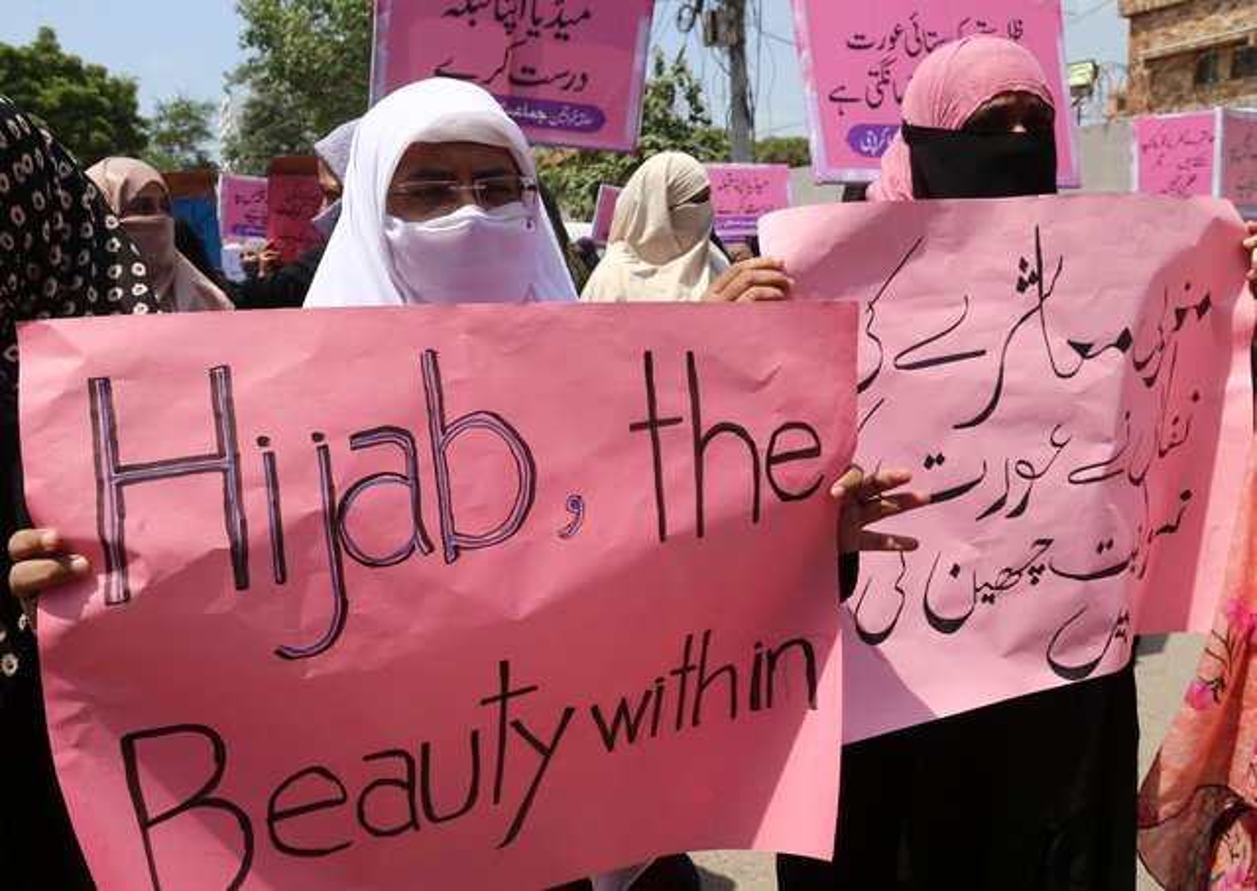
Query: From where this photo was taken, how far away is the woman wearing white headscarf seen at column 439, row 209? Give it in m.
Result: 1.71
Query: What is the length of the eyeglasses at its widest or tallest, whichever is longer? Give it in m.
Result: 0.14
Query: closest to cam between the beige headscarf seen at column 156, row 238 and the white face mask?
Result: white face mask
